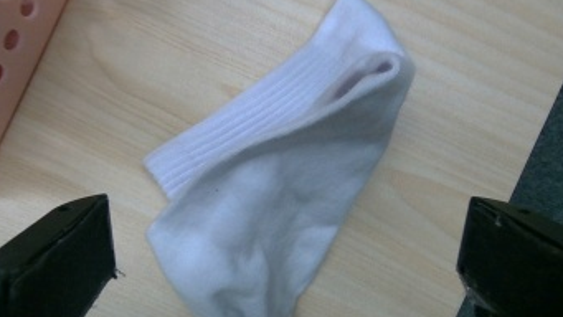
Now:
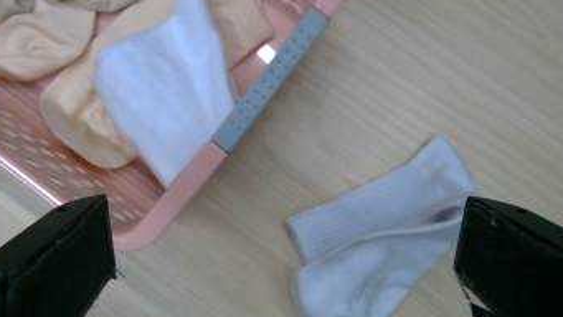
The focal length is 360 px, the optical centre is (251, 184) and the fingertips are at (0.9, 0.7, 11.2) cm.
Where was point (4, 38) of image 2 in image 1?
out of view
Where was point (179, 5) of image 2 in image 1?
out of view
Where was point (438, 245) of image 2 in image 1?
[358, 149]
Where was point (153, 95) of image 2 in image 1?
out of view
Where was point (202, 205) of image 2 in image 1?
[22, 164]
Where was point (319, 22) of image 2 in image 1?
out of view
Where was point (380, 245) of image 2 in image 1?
[262, 165]
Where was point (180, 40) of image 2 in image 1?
out of view
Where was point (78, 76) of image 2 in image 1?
out of view
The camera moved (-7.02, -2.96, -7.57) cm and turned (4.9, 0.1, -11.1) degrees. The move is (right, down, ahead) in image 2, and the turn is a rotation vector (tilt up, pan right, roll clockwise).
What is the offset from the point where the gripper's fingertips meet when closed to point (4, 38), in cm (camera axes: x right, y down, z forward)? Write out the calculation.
In image 1: out of view, so can't triangulate
Estimated depth ≈ 24.0 cm
Right of the camera ≈ -16.7 cm
Down from the camera ≈ -9.8 cm
Offset = (right, down, depth) - fingertips = (-16.7, -9.8, 24.0) - (0.9, 0.7, 11.2) = (-17.6, -10.5, 12.8) cm
Between the fingers? no
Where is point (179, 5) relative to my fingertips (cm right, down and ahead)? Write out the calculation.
In image 1: out of view, so can't triangulate
Estimated depth ≈ 22.4 cm
Right of the camera = (x - centre x) * depth / focal length = (179 - 251) * 22.4 / 360 = -4.5 cm
Down from the camera = (y - centre y) * depth / focal length = (5 - 184) * 22.4 / 360 = -11.1 cm
Offset = (right, down, depth) - fingertips = (-4.5, -11.1, 22.4) - (0.9, 0.7, 11.2) = (-5.4, -11.8, 11.2) cm
Between the fingers? no
